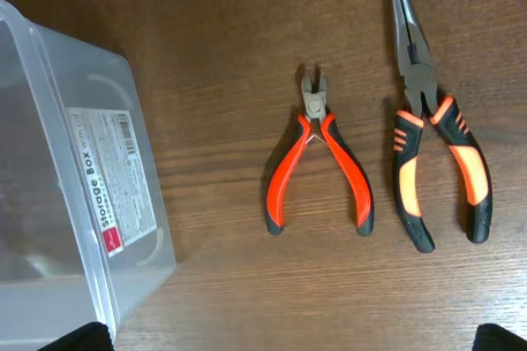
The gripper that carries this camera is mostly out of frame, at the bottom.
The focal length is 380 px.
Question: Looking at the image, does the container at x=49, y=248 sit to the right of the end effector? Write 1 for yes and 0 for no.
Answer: 0

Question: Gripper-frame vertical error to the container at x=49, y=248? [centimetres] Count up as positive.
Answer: -9.1

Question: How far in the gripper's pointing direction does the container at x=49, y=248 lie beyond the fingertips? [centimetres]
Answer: 19.6

